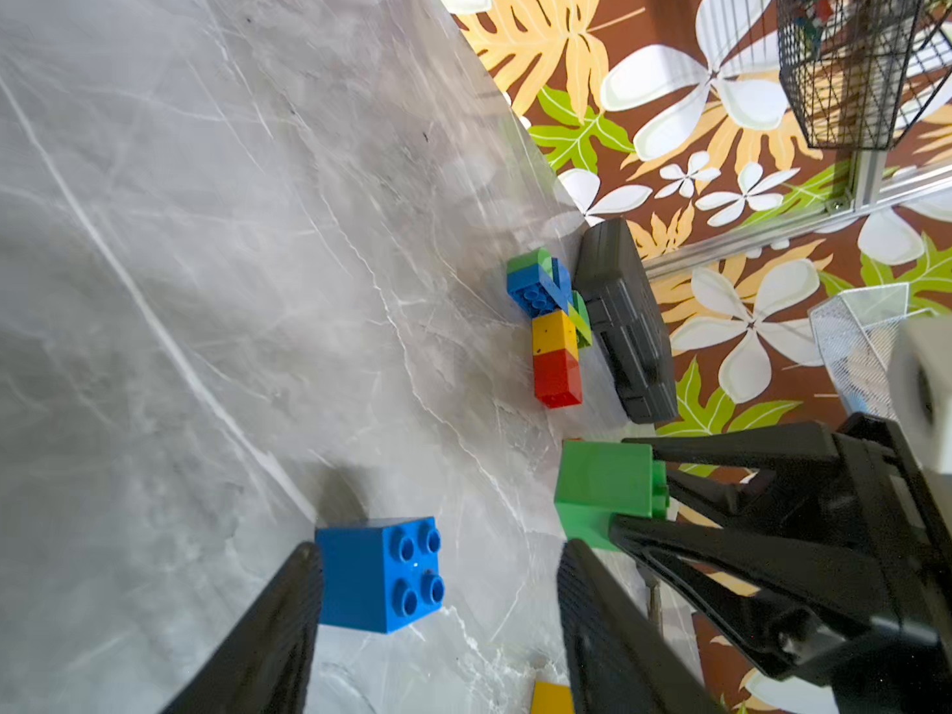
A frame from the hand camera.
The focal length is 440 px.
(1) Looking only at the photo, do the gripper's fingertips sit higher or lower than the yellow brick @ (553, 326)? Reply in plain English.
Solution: The gripper's fingertips are lower in the photo.
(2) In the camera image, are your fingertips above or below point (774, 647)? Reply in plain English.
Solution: The fingertips appear above point (774, 647) in the camera image.
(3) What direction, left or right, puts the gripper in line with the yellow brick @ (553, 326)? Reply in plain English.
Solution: To bring the tool in line with the yellow brick @ (553, 326), nudge it right.
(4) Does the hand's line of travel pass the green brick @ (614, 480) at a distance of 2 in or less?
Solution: no
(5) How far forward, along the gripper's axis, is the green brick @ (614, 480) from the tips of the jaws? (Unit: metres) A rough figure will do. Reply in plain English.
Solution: Along the tool axis, the green brick @ (614, 480) sits beyond the tool tip by 0.07 m.
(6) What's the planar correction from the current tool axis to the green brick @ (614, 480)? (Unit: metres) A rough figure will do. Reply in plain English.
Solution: The sideways and vertical offset from the gripper's axis to the green brick @ (614, 480) is 0.07 m right and 0.05 m down.
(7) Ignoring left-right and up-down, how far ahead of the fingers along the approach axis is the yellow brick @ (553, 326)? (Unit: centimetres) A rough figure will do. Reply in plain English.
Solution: The approach depth from the fingertips to the yellow brick @ (553, 326) is about 30 cm.
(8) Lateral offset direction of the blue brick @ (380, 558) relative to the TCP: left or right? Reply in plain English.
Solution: The blue brick @ (380, 558) is positioned to the gripper's left.
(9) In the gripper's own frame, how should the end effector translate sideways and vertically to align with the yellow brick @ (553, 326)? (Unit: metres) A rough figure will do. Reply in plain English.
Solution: Aligning the claw with the yellow brick @ (553, 326) in the gripper frame takes 0.11 m right and 0.10 m down.
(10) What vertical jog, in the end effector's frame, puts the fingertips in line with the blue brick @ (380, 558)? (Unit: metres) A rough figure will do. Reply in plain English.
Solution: The TCP, moving up or down in the tool frame to center on the blue brick @ (380, 558), needs to go 0.05 m down.
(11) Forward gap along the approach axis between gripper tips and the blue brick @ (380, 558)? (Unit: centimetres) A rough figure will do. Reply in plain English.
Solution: The fingertips would draw even with the blue brick @ (380, 558) after a forward move of 4 cm.
